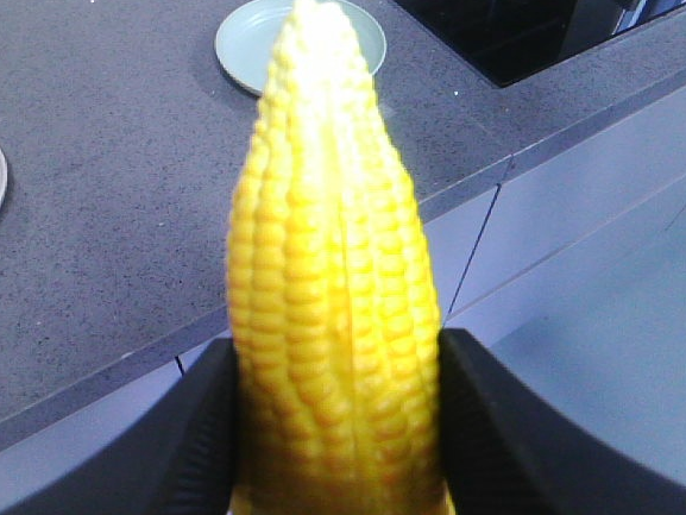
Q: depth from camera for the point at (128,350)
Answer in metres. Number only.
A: 0.483
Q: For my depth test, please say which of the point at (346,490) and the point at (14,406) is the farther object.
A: point at (14,406)
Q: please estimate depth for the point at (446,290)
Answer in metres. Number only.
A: 0.863
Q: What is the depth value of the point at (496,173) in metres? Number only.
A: 0.640
